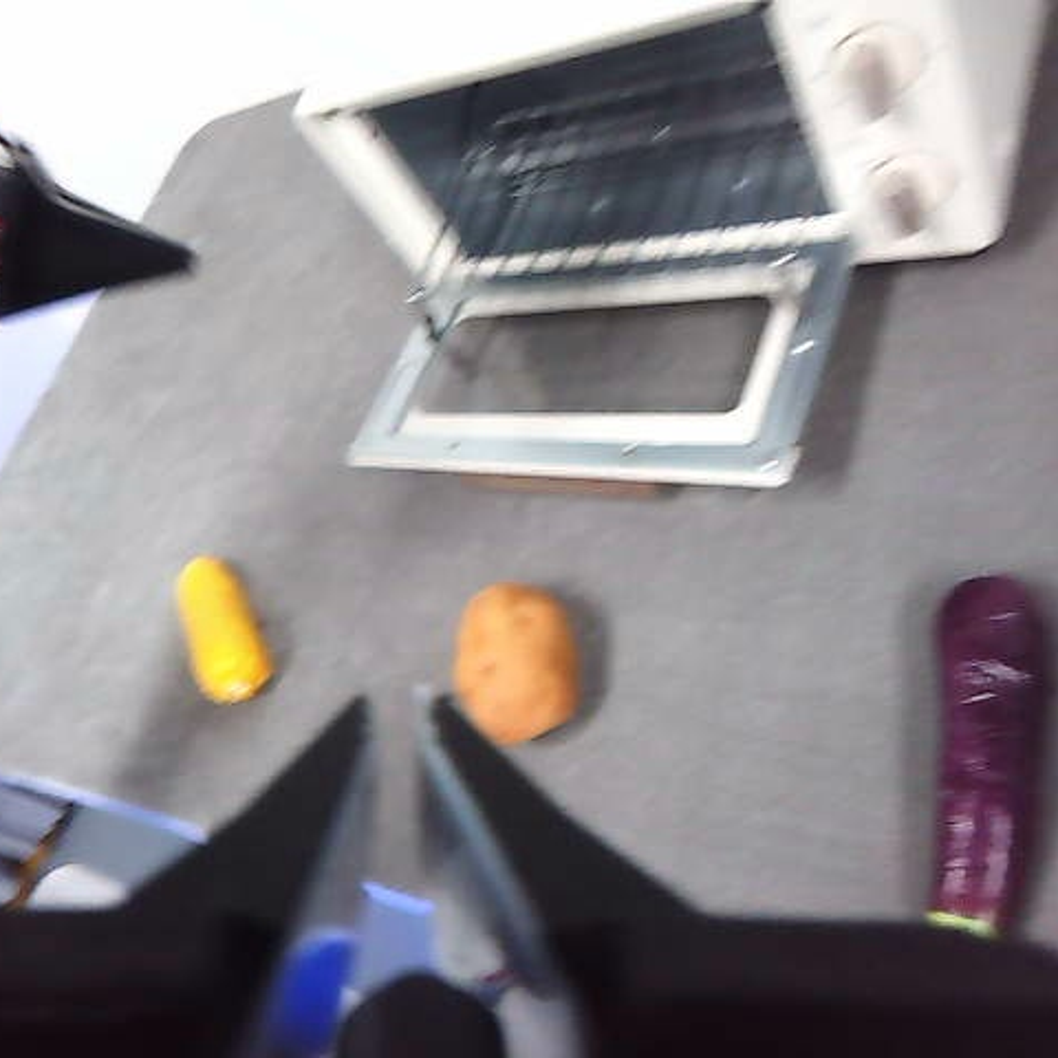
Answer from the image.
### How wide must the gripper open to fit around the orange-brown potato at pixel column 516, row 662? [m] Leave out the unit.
0.068

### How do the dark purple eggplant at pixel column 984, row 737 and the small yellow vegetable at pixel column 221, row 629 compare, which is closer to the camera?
dark purple eggplant

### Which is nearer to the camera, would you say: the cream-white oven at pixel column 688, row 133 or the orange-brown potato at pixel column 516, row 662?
orange-brown potato

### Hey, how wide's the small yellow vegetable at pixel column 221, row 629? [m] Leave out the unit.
0.050

